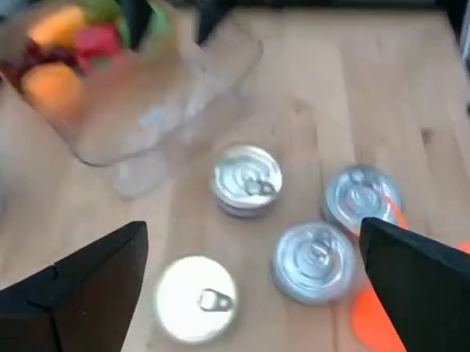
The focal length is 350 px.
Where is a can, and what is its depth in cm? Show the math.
Location: (315, 262)
Edges: (272, 263), (355, 263)
Size in the image = 355 - 272 = 83 px
Real size ≈ 8.5 cm
Depth = focal length * real size / size in the image = 350 * 8.5 / 83 = 35.8 cm
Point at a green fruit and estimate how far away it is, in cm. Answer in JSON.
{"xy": [100, 7], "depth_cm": 53.0}
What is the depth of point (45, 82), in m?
0.46
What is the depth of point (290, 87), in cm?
53.2
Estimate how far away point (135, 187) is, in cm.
45.4
